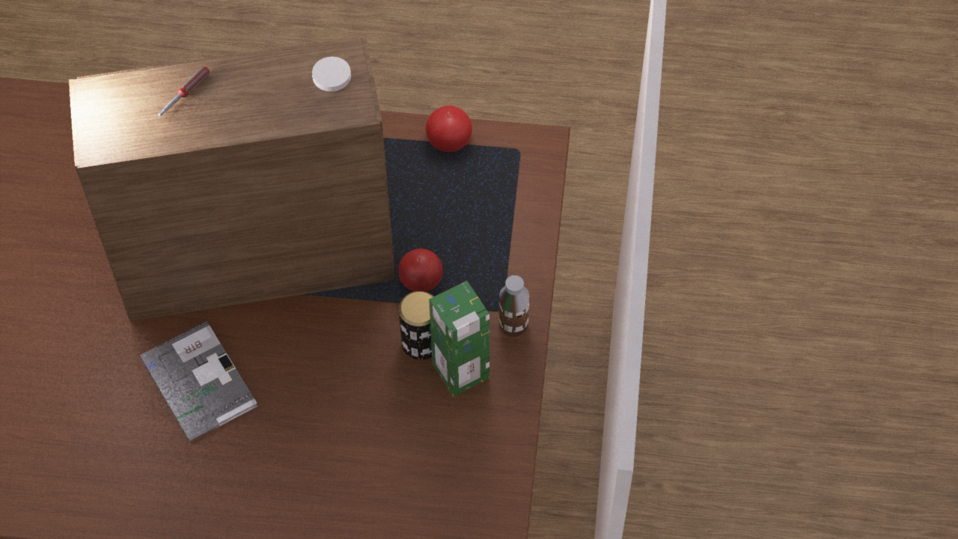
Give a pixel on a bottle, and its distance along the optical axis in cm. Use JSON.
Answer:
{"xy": [513, 307], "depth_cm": 282.1}

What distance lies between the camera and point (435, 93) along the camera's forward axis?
3966 millimetres

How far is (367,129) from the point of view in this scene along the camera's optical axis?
8.475 feet

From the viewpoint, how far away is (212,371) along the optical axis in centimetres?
285.6

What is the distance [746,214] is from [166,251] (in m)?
1.500

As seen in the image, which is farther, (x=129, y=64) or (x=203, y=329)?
(x=129, y=64)

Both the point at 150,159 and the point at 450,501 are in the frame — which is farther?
the point at 450,501

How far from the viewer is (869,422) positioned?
351.8 cm

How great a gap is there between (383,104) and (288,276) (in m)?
1.135

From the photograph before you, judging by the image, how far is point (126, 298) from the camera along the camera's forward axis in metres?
2.857

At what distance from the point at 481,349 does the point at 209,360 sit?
467 millimetres

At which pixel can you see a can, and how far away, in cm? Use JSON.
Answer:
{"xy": [415, 325], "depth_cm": 277.7}

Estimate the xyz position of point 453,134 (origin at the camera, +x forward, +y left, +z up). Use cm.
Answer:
(304.3, 4.4, 23.9)

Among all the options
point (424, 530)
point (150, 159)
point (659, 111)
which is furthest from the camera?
point (659, 111)

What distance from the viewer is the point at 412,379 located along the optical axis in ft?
9.381

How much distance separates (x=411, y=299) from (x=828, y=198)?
1358mm

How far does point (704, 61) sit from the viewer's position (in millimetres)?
4013

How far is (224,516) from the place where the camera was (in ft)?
8.961

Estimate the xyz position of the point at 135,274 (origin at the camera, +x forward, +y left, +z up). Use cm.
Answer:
(280.2, 55.9, -0.8)
